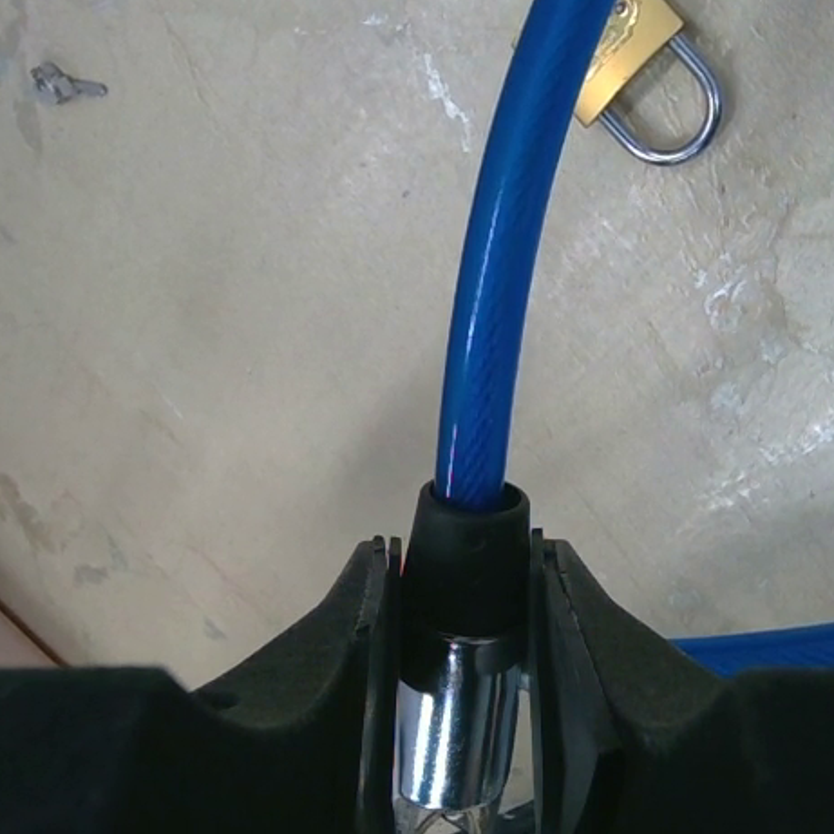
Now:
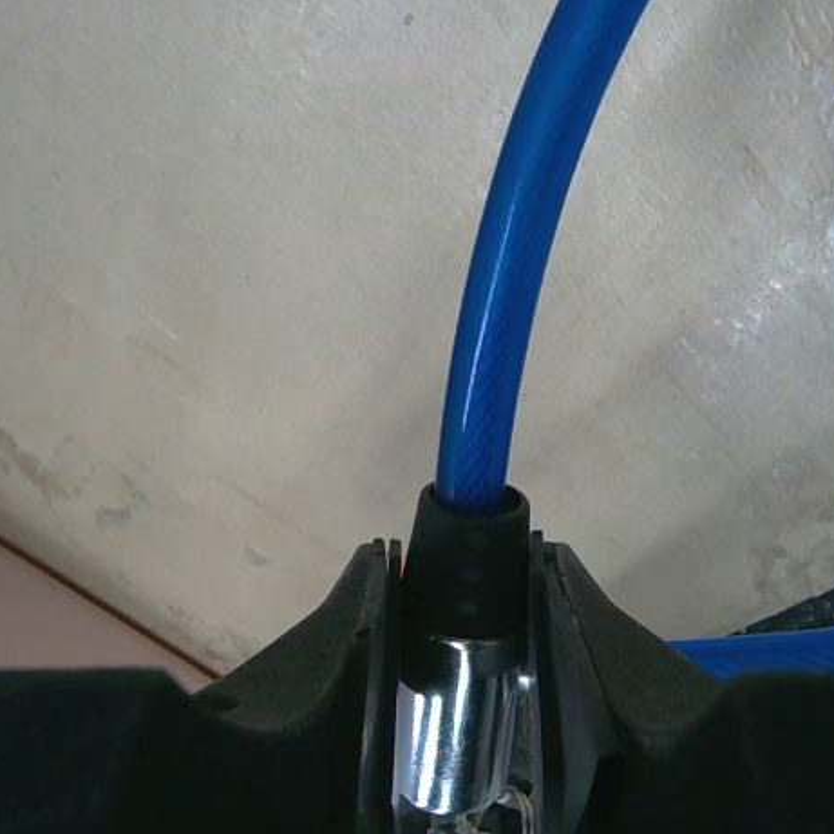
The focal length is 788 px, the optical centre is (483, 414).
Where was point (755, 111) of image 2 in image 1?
[656, 297]
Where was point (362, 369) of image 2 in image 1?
[334, 464]
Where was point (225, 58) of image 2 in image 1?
[263, 201]
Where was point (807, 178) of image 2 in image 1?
[695, 353]
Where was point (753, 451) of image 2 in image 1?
[653, 578]
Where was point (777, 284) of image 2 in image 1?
[672, 435]
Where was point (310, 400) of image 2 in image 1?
[286, 486]
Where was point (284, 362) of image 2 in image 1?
[269, 449]
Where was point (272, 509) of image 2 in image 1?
[236, 584]
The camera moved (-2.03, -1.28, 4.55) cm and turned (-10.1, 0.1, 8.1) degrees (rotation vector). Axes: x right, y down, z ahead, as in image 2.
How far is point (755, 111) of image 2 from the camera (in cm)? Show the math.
In image 1: (656, 297)
Lens distortion: small
With the camera's turn undone = (656, 297) rotated by (10.1, -0.1, -8.1) degrees = (633, 125)
Shift in x = 633 − 755 = -122 px
Pixels from centre = 633 − 483 = 150 px
Depth = (focal length × move right − pixels from centre × move ahead) / shift = (788 × (-2.03) − 150 × 4.55) / (-122) = (-1599.64 − 682.5) / (-122) = -2282.14 / (-122) = 18.7 cm
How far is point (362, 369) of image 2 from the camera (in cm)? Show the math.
In image 1: (334, 464)
Lens distortion: small
With the camera's turn undone = (334, 464) rotated by (10.1, -0.1, -8.1) degrees = (331, 346)
Shift in x = 331 − 362 = -31 px
Pixels from centre = 331 − 483 = -152 px
Depth = (focal length × move right − pixels from centre × move ahead) / shift = (788 × (-2.03) − (-152) × 4.55) / (-31) = (-1599.64 − (-691.6)) / (-31) = -908.04 / (-31) = 29.3 cm
